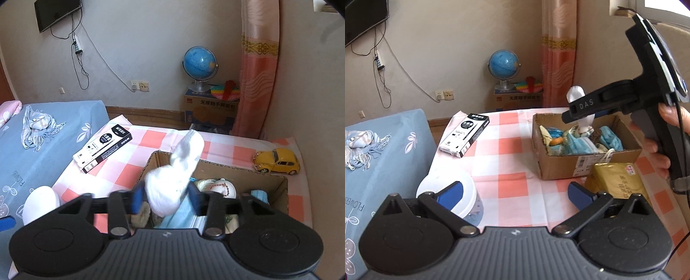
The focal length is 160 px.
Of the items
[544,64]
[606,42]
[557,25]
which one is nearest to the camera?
[606,42]

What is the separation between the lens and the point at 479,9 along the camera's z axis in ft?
2.67

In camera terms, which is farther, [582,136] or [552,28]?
[552,28]

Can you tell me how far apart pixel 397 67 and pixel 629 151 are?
1580 millimetres

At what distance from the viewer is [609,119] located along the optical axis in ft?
1.22

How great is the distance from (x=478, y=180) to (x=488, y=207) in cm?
6.7

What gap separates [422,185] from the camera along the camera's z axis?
222 mm

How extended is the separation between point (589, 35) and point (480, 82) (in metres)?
0.90

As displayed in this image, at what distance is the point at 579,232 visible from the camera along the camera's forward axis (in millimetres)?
61

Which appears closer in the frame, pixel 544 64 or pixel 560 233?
pixel 560 233

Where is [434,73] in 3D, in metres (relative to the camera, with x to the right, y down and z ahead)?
(-0.661, -0.581, 1.096)

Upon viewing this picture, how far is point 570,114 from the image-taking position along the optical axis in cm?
19.2

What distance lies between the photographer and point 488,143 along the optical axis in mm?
399

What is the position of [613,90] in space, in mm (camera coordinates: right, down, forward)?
(91, -51, 124)

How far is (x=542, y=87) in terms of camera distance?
1071 millimetres

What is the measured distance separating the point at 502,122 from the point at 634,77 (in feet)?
1.47

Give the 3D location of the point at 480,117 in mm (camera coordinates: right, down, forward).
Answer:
(-103, -81, 454)

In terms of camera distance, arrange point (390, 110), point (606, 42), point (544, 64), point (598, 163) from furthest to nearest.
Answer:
point (390, 110)
point (544, 64)
point (606, 42)
point (598, 163)

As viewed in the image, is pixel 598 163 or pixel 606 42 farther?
pixel 606 42

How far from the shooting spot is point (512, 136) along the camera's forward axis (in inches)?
16.27

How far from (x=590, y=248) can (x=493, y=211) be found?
24.2 cm

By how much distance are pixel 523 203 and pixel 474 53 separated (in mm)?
1150

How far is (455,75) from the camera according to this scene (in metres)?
1.14
